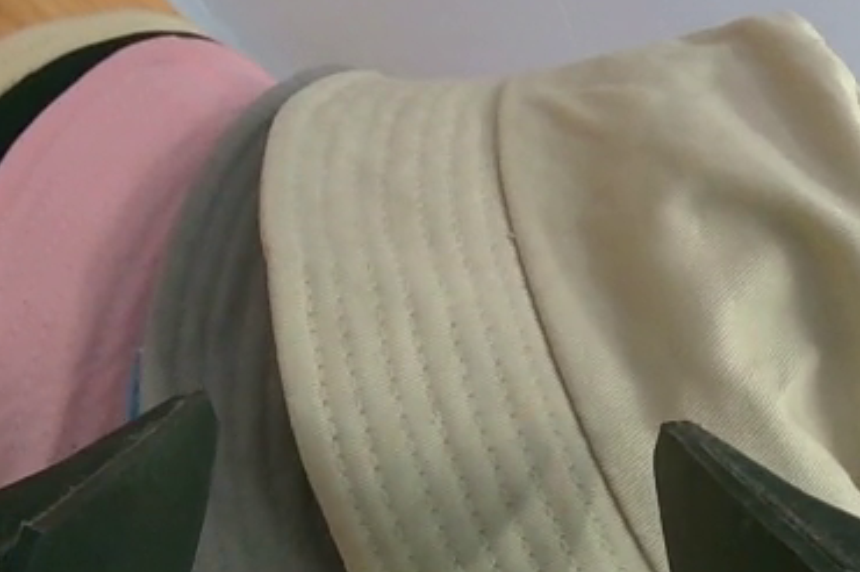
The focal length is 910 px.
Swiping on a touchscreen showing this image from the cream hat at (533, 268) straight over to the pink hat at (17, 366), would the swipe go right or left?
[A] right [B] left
[B] left

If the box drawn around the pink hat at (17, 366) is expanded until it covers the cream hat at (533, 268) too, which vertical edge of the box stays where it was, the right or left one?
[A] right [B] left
[B] left

